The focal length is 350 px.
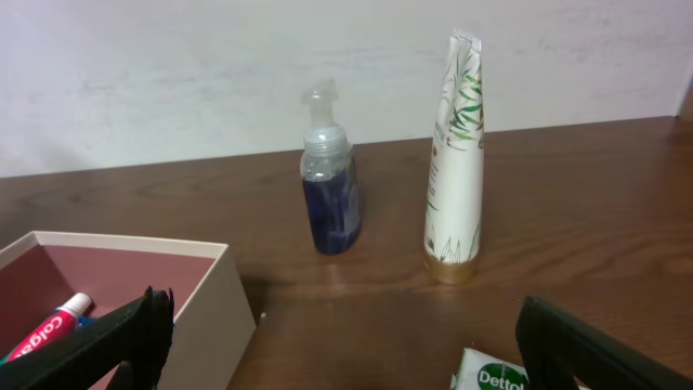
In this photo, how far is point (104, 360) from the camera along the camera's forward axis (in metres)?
0.070

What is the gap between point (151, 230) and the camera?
44.6cm

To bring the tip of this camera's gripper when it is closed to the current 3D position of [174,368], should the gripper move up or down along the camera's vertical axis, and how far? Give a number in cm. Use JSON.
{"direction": "down", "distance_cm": 6.2}

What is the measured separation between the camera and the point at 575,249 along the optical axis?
341mm

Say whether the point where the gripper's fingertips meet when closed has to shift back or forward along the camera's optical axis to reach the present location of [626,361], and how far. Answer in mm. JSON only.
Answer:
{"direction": "back", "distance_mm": 33}

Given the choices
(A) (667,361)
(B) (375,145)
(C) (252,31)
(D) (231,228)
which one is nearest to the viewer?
(A) (667,361)

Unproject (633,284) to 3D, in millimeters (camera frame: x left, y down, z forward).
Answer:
(-249, 78, 298)

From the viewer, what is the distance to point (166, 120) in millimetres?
573

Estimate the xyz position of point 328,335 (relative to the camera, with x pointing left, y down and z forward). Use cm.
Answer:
(1.2, 11.6, 28.8)

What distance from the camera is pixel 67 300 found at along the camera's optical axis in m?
0.316

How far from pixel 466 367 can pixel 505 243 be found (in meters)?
0.176

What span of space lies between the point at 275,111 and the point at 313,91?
0.229 feet

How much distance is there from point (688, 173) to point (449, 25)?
1.170ft

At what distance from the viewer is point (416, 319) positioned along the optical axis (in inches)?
11.50

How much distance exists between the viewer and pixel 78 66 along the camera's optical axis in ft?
1.733

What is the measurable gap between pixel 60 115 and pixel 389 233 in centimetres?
57.1

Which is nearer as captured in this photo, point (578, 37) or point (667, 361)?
point (667, 361)

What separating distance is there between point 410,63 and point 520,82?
17.8 cm

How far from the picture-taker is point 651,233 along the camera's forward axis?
0.349 m

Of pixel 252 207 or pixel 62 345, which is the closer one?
pixel 62 345

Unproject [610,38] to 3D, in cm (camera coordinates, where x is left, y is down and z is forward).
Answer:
(-39.4, -22.9, 51.3)

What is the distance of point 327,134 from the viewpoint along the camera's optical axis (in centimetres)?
32.3

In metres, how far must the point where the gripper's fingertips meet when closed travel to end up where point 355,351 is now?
0.198

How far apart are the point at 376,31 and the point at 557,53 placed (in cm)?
27.6

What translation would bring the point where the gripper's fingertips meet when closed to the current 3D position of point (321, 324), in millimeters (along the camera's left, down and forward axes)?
(19, 76, 203)

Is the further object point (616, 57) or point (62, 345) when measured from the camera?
point (616, 57)

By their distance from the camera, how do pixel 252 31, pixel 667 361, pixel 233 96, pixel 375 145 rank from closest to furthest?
pixel 667 361 < pixel 252 31 < pixel 233 96 < pixel 375 145
